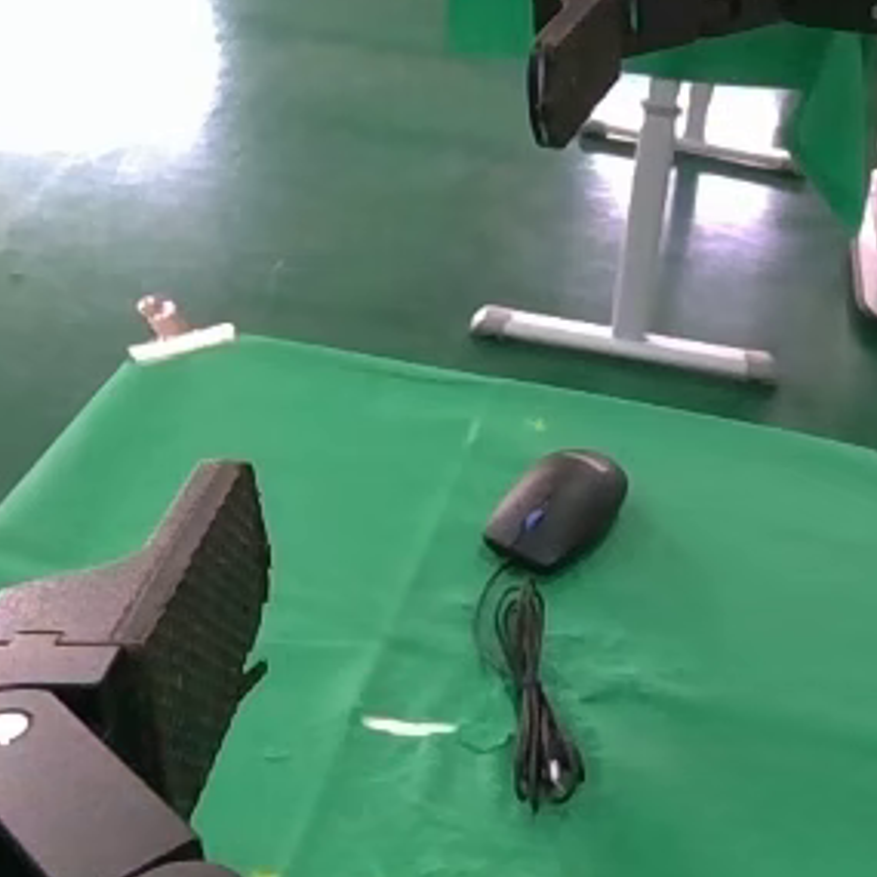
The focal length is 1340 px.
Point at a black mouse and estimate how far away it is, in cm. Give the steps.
Position in the image: (558, 506)
Edge pixels: (514, 480), (603, 540)
Span in the image = sqrt((603 - 514)^2 + (540 - 480)^2) = 107 px
Physical span ≈ 6.2 cm
Distance = focal length * physical span / span in the image = 1340 * 6.2 / 107 = 77.6 cm
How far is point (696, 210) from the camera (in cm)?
264.9
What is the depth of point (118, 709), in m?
0.118
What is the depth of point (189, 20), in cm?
313.2
